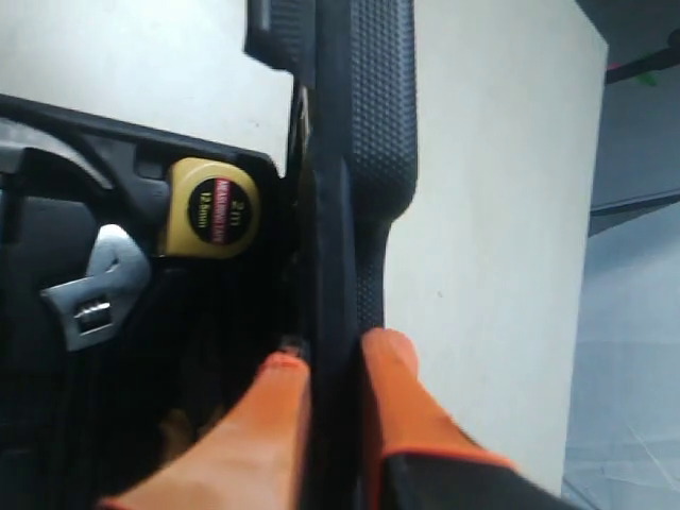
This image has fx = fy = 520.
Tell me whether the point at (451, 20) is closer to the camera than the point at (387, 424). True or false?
False.
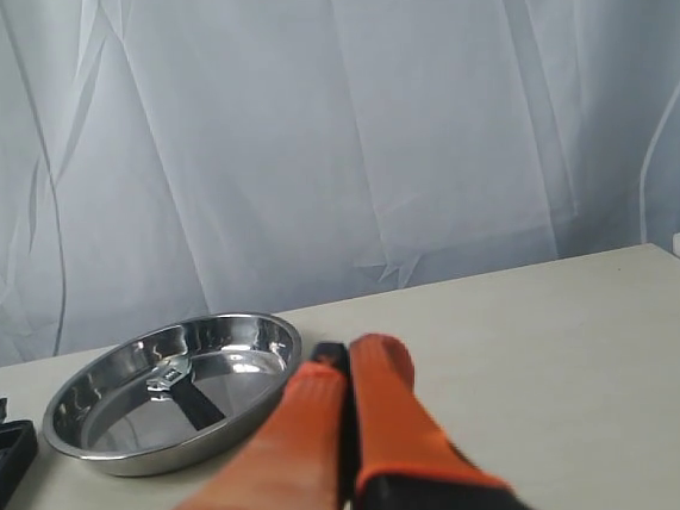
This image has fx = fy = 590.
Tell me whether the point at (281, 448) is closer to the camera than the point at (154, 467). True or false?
True.
